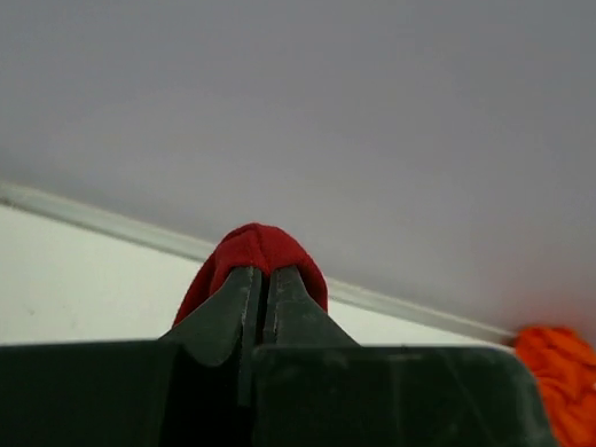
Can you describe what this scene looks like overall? A dark gripper is at the bottom of the view, with red cloth bunched at its fingertips. Behind it is a plain white surface bordered by a pale strip, with a smooth grey area beyond. A bright orange-red crumpled item, which looks like cloth, is partly visible at the lower right.
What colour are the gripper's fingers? The gripper's fingers are black or very dark grey.
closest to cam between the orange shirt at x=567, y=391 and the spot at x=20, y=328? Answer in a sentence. The spot at x=20, y=328 is in front.
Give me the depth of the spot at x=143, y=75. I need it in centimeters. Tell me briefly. Roughly 45.6 centimetres from the viewpoint.
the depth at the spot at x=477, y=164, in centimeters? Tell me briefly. About 51.6 centimetres.
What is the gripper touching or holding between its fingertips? A piece of fabric is bunched up between the gripper's fingertips.
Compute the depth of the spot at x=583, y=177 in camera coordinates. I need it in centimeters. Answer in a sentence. Its depth is about 51.7 centimetres.
